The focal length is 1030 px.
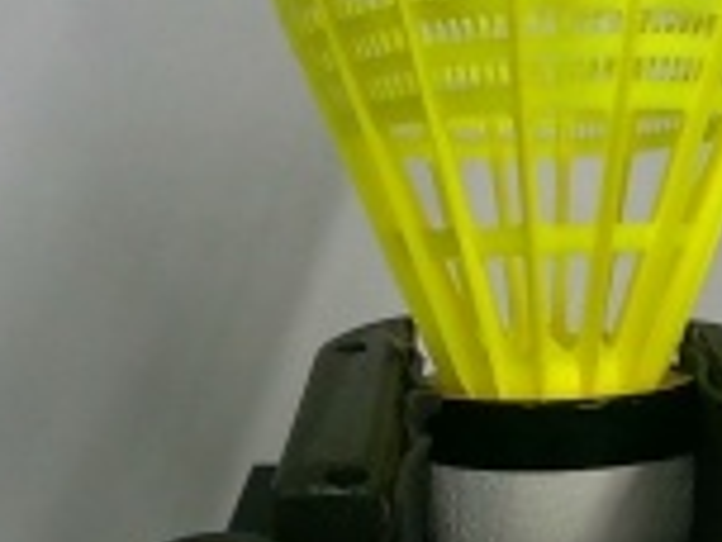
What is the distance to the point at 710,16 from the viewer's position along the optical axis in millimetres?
80

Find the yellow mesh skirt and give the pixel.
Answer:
[548, 68]

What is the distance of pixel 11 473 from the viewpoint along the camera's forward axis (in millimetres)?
215

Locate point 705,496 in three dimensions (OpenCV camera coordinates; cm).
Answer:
(3.1, 2.0, 8.9)

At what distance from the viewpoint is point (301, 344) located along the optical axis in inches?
8.68

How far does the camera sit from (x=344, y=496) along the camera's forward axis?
74 millimetres

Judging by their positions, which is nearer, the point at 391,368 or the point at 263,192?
the point at 391,368

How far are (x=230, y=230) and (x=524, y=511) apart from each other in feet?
0.479

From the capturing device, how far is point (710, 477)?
3.47 inches

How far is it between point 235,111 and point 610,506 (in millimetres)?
159

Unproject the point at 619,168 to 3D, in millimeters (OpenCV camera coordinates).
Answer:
(21, -8, 81)

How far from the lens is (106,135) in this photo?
0.745 ft

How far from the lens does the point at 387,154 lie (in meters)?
0.088

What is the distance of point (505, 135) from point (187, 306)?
0.484ft

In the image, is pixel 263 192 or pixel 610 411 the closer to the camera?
pixel 610 411

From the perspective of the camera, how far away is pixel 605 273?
0.276 feet

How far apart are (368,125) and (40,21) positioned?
163 millimetres
